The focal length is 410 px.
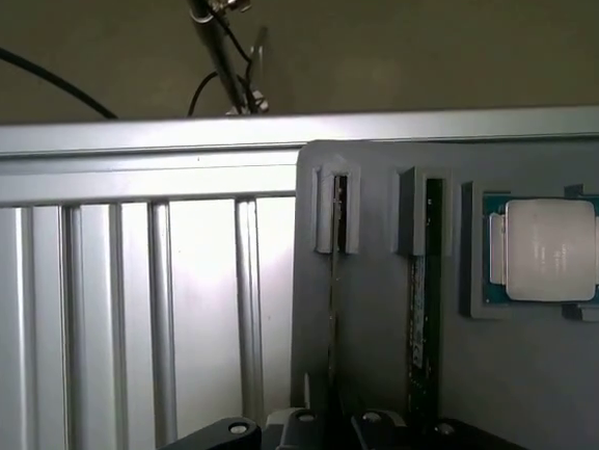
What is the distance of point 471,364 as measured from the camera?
0.18 m

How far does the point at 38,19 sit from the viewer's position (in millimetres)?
1010

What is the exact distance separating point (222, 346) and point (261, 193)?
7.1cm

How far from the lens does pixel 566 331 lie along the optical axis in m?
0.18

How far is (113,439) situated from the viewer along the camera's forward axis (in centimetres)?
17.8

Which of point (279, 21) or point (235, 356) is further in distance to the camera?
point (279, 21)

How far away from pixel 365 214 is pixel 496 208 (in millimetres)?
54

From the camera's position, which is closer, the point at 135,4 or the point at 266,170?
the point at 266,170

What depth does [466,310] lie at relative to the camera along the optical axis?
175mm

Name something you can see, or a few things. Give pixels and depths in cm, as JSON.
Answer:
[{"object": "processor", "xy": [547, 250], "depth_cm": 16.9}, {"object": "ribbed aluminium table", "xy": [118, 321], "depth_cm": 18.2}, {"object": "grey holder", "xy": [543, 394], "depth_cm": 17.9}, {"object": "ram", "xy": [336, 289], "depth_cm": 17.5}]

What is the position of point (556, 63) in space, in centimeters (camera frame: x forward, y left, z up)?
(106.1, -66.5, 41.6)

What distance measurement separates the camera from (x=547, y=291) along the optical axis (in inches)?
6.62

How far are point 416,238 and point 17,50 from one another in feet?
3.97

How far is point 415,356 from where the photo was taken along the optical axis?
17.0cm

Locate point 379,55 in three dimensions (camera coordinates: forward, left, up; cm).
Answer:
(104.2, -20.2, 42.9)

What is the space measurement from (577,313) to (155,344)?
186mm

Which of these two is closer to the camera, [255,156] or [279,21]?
[255,156]

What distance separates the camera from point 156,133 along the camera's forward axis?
0.609 feet
